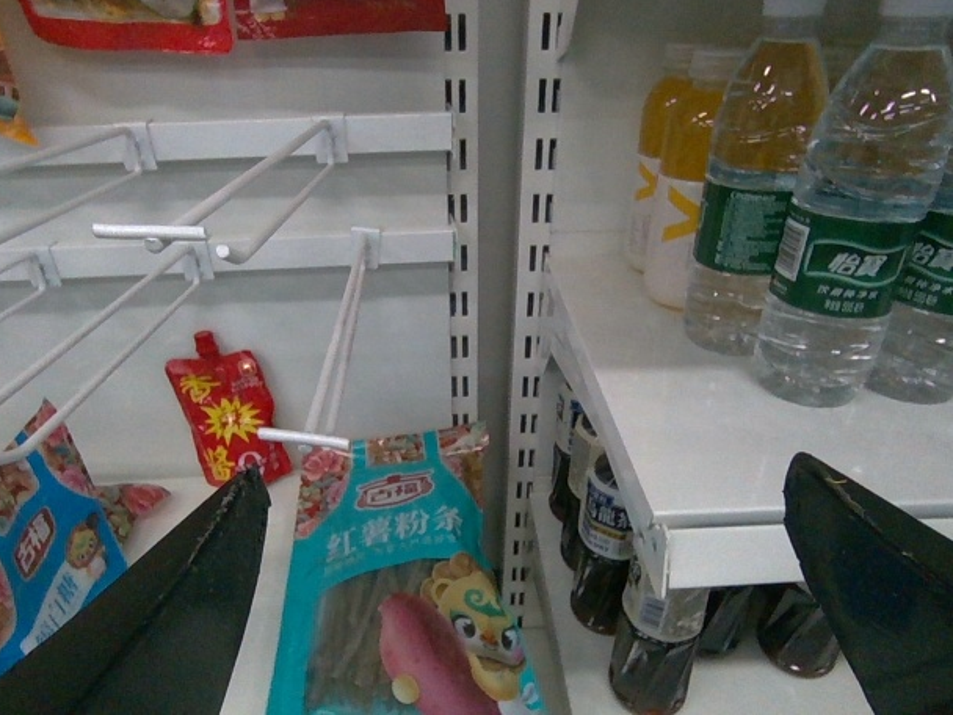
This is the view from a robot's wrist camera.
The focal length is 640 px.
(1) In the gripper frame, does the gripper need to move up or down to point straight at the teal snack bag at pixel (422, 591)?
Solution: Down.
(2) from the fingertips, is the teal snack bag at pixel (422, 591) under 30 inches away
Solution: Yep.
